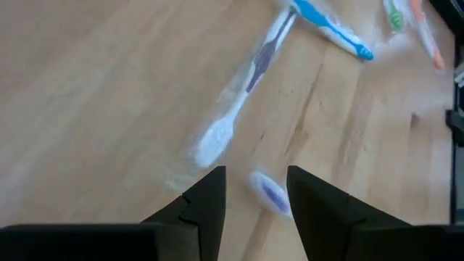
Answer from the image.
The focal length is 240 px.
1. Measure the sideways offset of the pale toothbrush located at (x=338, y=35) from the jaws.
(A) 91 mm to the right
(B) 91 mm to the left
(A) 91 mm to the right
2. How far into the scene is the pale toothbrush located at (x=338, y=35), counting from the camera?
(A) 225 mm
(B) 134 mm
(A) 225 mm
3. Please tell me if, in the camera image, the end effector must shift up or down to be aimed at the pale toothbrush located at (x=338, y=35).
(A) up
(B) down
(A) up
